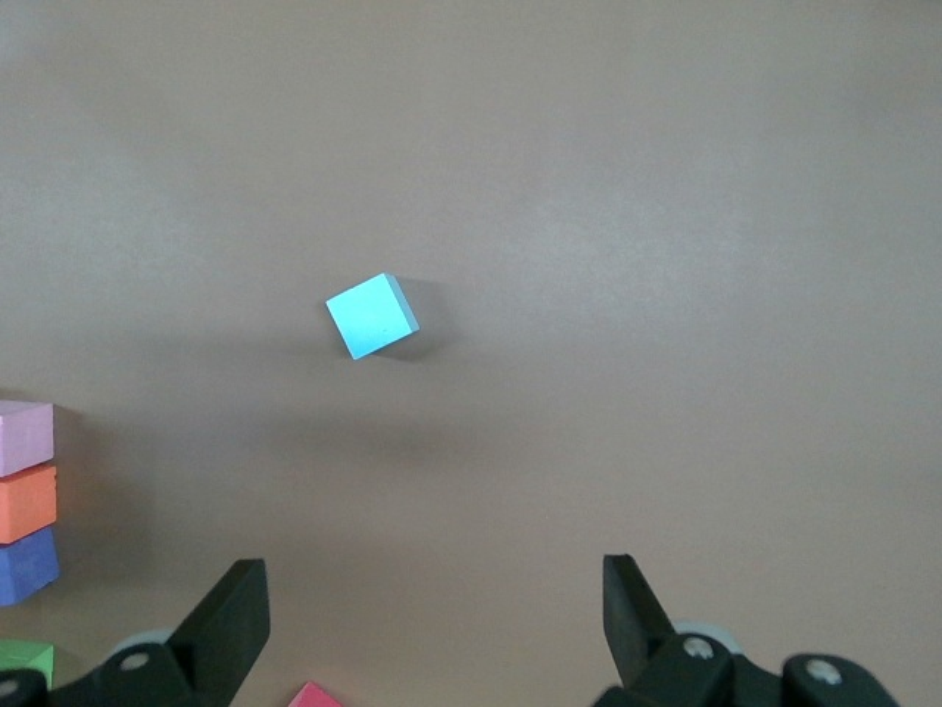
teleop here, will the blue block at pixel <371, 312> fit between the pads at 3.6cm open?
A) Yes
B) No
B) No
